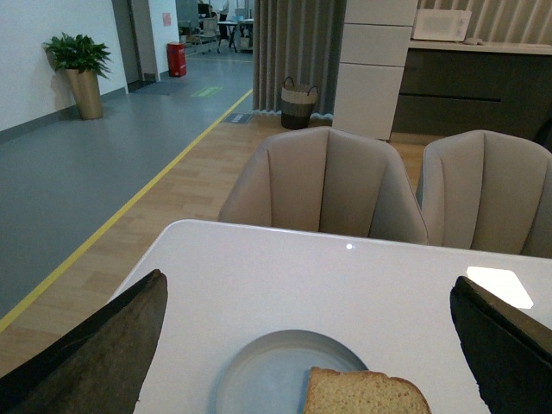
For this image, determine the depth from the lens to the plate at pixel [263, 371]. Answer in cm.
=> about 46.6 centimetres
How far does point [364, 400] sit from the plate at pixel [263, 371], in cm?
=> about 13.9 centimetres
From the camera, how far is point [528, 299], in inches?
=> about 23.8 inches
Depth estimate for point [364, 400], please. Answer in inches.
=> about 15.6 inches
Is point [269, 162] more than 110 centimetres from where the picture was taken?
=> no
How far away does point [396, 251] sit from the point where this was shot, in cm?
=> about 73.0 centimetres
